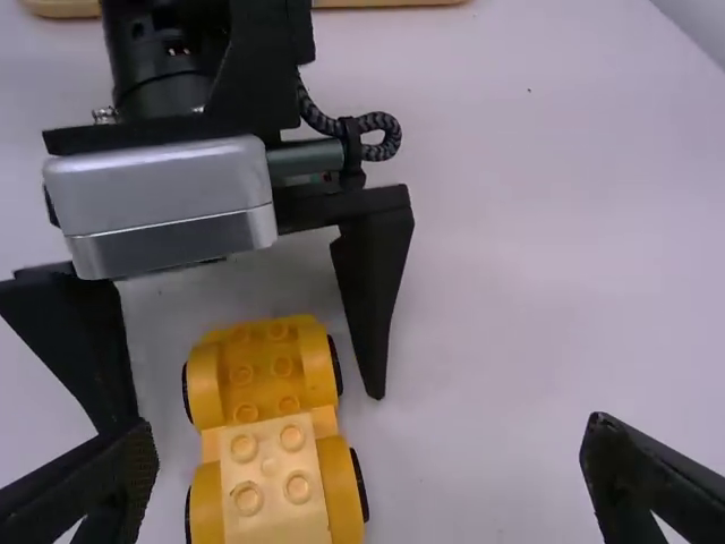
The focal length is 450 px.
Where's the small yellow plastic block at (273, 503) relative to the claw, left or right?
With the gripper as reference, the small yellow plastic block at (273, 503) sits to the left.
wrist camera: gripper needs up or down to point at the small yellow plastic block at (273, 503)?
In the wrist camera frame, the gripper points at the small yellow plastic block at (273, 503) by going down.
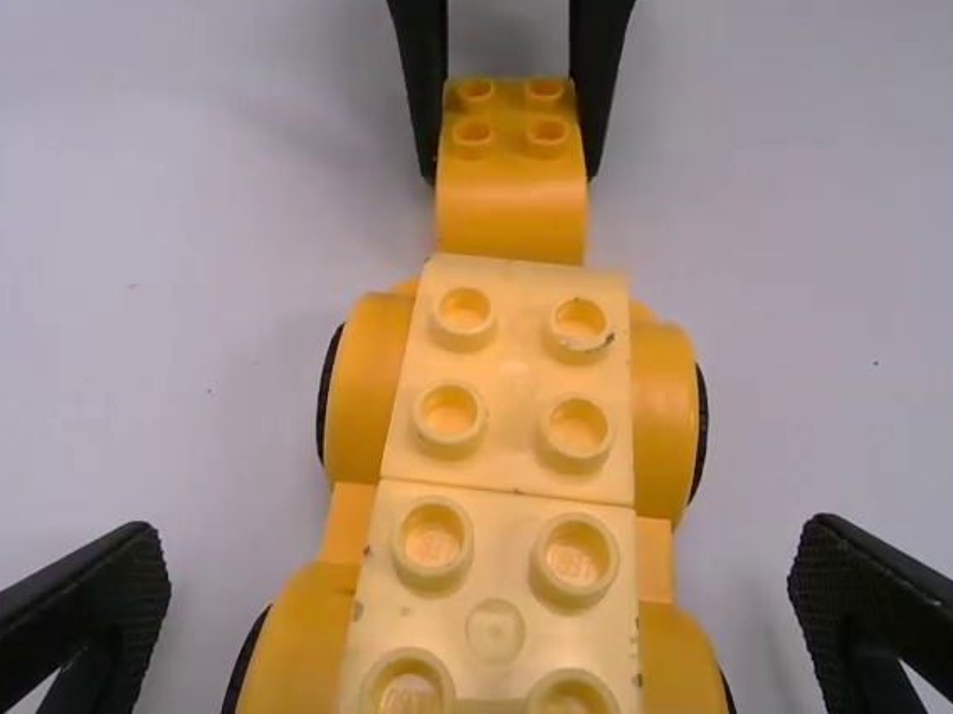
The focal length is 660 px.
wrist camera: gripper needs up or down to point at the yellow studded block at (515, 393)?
In the wrist camera frame, the gripper points at the yellow studded block at (515, 393) by going up.
